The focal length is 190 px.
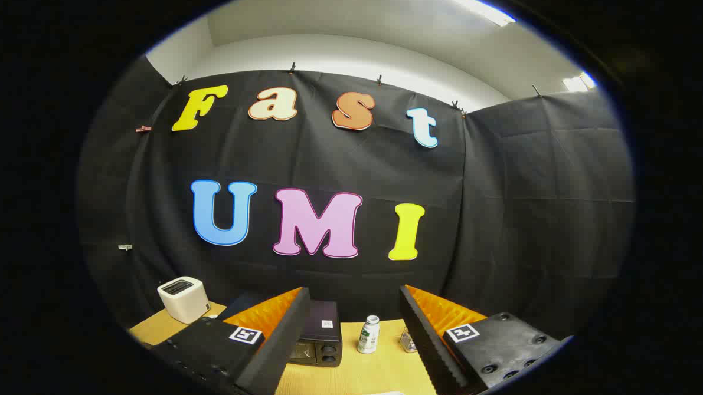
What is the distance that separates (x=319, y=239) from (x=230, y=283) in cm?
50.7

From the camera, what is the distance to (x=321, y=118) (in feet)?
2.90

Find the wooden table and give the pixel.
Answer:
[352,379]

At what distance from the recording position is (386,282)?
2.757 feet

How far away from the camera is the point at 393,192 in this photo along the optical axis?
914mm

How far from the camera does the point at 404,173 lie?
94.5cm

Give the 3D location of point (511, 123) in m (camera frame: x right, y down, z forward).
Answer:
(1.058, -0.595, 0.863)

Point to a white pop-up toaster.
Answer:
(183, 299)

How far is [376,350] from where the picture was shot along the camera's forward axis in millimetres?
464

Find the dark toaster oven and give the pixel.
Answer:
[320,338]

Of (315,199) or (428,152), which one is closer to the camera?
(315,199)

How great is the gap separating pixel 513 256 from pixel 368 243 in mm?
791

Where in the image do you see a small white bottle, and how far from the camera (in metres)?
(369, 334), 0.423 metres

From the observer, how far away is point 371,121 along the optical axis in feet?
3.13

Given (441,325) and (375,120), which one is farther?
(375,120)

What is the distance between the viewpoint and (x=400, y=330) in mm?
615

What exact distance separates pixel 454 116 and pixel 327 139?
946 mm

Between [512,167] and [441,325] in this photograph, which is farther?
[512,167]

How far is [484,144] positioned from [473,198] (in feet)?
1.46

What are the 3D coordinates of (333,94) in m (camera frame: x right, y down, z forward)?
(-0.102, -0.657, 0.923)

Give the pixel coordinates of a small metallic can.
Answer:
(408, 339)

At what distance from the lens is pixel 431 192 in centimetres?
96.9
